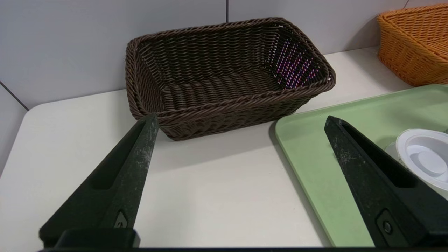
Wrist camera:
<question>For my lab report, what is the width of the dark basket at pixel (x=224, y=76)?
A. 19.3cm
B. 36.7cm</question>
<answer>A. 19.3cm</answer>
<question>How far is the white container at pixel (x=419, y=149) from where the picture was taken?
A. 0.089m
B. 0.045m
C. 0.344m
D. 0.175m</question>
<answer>C. 0.344m</answer>
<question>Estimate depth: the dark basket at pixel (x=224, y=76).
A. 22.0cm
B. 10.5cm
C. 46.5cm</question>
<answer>C. 46.5cm</answer>
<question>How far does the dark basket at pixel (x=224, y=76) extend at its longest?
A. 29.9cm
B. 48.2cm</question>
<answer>A. 29.9cm</answer>
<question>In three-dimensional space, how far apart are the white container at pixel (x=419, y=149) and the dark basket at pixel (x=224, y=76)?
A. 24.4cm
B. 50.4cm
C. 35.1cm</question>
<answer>C. 35.1cm</answer>
